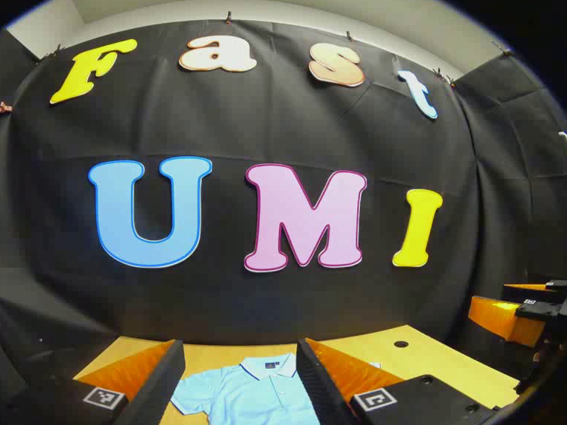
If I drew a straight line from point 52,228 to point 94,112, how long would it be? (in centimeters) approx. 41.3 cm
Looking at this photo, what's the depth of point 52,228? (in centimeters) approx. 44.4 cm
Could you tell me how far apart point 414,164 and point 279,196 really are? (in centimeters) approx. 50.0 cm
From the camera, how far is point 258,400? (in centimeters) approx. 36.7 cm
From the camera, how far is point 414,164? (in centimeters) approx. 72.3 cm
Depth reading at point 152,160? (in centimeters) approx. 53.4 cm
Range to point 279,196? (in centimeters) approx. 62.0 cm
